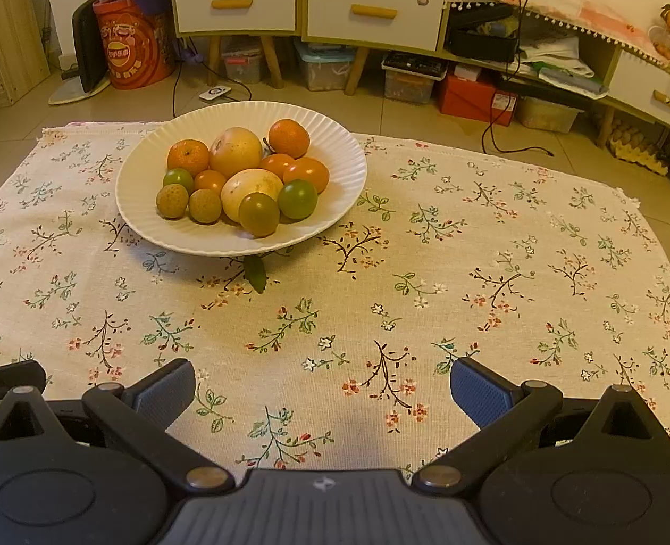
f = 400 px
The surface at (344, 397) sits 22.8 cm from the camera.
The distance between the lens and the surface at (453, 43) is 90.2 cm.
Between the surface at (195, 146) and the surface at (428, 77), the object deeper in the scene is the surface at (428, 77).
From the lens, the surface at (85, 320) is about 25.0 cm away.
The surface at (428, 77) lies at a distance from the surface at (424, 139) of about 19.6 cm.
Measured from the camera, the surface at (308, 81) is 109.2 cm away.
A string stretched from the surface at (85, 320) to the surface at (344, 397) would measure 19.6 cm.
